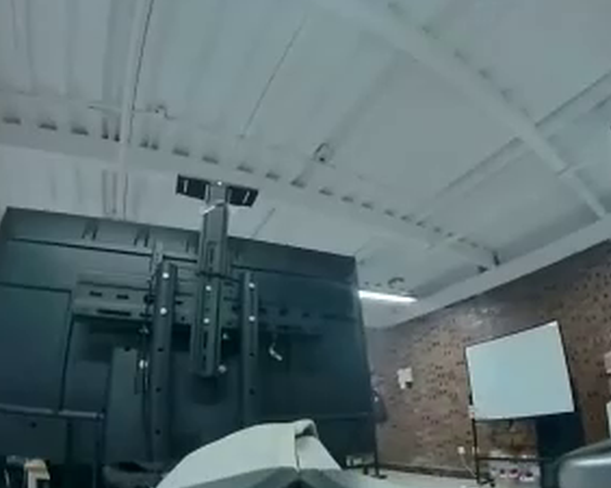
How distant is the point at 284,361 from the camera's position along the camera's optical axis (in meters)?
0.921

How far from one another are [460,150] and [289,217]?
5.732 ft

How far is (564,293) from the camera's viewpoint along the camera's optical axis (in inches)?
133.15

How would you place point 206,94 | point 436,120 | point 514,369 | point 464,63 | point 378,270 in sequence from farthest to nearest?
1. point 378,270
2. point 514,369
3. point 436,120
4. point 206,94
5. point 464,63

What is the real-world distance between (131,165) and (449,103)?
90.94 inches

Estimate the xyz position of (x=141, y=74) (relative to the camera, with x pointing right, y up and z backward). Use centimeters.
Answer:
(-99.5, 107.7, -185.0)

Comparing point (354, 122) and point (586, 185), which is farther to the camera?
point (586, 185)

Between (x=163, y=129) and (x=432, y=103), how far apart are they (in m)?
1.902

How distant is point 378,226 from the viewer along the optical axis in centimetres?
334.9

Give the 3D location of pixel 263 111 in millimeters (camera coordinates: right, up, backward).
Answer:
(-288, 922, -2233)

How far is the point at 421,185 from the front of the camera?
10.013 ft

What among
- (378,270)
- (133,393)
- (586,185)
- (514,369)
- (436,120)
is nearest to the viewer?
(133,393)

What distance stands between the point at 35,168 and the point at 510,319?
219.20 inches

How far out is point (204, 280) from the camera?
0.857 m

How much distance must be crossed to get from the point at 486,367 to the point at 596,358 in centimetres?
130.7

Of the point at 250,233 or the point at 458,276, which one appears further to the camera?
the point at 458,276

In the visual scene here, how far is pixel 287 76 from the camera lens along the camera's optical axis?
2001mm

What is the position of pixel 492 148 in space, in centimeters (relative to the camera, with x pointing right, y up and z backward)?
(157.7, 85.3, -257.4)

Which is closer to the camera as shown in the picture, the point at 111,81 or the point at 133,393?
the point at 133,393

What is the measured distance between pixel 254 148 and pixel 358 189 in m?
1.070

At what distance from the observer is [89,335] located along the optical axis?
2.434 feet

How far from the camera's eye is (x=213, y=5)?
61.22 inches

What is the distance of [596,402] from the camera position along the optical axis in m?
2.592
